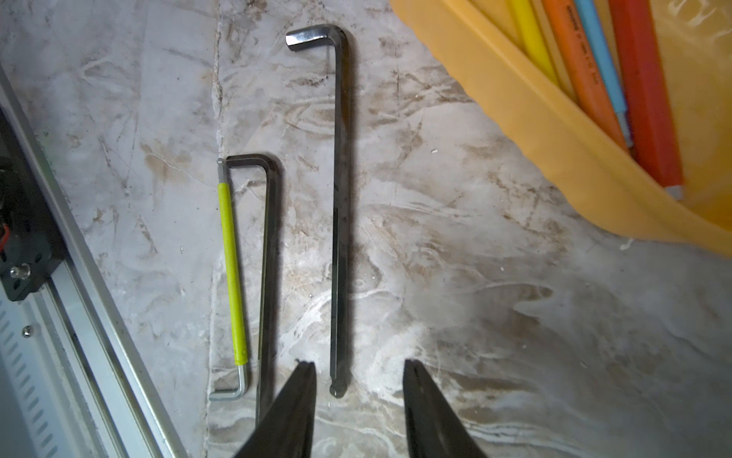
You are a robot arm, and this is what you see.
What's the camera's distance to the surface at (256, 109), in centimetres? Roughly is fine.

20 centimetres

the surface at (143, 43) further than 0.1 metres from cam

yes

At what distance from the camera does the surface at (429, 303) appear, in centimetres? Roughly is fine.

15 centimetres

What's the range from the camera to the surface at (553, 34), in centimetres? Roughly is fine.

14 centimetres

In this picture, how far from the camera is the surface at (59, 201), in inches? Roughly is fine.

10 inches

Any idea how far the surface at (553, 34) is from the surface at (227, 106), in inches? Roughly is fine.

9 inches

